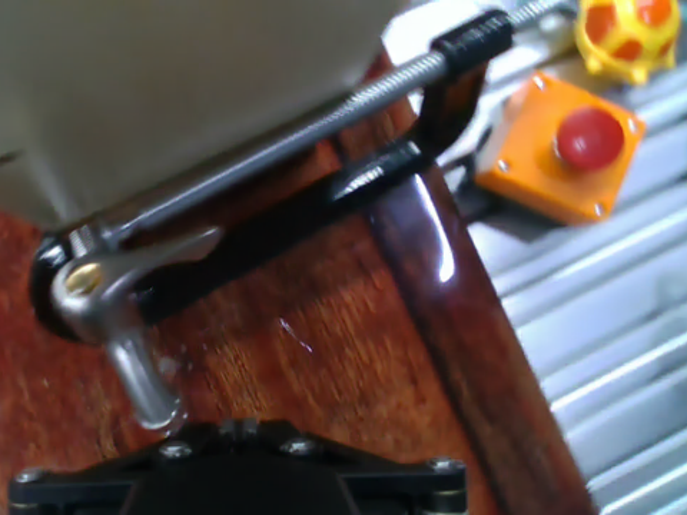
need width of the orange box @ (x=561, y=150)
7.9 cm.
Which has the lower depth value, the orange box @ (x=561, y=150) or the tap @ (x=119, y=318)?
The tap.
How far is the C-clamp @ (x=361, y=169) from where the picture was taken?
41.4 cm.
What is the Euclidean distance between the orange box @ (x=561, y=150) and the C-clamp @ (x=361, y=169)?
11.7 cm.
